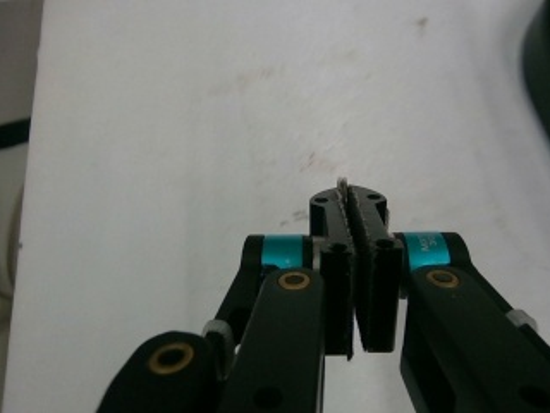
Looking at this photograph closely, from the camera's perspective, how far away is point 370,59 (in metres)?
0.22

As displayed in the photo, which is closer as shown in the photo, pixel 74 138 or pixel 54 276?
pixel 54 276

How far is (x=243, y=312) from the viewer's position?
76 mm

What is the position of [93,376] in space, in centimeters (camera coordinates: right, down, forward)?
(-9.0, 8.4, 19.3)

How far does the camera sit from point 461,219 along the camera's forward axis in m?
0.18

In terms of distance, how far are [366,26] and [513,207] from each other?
0.459ft

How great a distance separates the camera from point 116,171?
0.755 feet

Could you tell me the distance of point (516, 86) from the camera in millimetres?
198

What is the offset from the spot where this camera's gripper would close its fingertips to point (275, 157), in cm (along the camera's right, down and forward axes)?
(-1.7, -3.4, 10.1)

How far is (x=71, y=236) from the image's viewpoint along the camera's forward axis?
0.22 m

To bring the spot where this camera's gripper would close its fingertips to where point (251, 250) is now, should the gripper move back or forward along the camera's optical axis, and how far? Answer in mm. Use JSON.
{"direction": "back", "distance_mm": 21}

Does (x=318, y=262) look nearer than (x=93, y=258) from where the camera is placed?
Yes

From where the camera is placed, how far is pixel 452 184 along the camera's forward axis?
188 millimetres

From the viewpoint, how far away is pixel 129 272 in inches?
8.14

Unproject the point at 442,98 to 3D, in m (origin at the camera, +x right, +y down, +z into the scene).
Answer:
(0.095, -0.061, 0.205)

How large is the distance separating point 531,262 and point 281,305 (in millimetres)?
160

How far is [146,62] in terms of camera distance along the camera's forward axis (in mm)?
254

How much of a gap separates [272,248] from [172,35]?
22.2 centimetres

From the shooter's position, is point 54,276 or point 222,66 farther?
point 222,66

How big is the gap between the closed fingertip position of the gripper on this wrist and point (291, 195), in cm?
9.3

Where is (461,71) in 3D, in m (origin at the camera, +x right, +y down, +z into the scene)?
(0.109, -0.079, 0.208)

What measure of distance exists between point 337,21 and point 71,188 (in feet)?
0.64

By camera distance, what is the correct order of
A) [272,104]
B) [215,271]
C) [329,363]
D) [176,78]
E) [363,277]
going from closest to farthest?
[363,277] < [329,363] < [215,271] < [272,104] < [176,78]

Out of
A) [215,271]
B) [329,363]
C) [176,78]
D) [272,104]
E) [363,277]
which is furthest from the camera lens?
[176,78]

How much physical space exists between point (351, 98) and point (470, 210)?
0.299 feet

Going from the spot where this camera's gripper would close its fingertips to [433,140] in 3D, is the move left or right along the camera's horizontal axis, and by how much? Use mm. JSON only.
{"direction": "right", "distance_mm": 69}

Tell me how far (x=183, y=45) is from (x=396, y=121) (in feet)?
0.49
